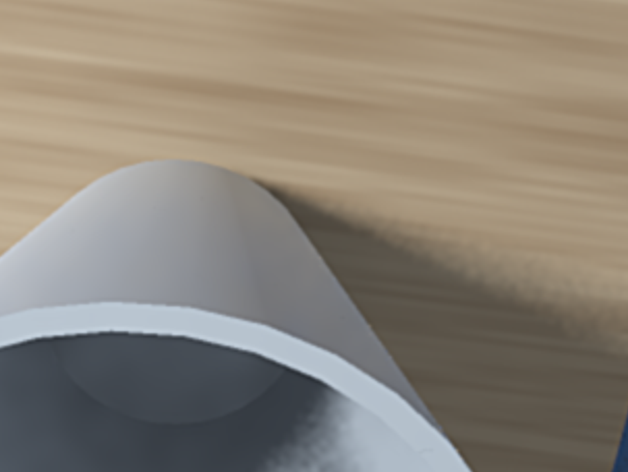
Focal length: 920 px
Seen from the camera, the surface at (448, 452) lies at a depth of 9.8 cm.
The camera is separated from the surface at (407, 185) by 19.4 cm.
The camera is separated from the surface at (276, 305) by 10.1 cm.
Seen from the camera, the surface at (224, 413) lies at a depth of 20.4 cm.
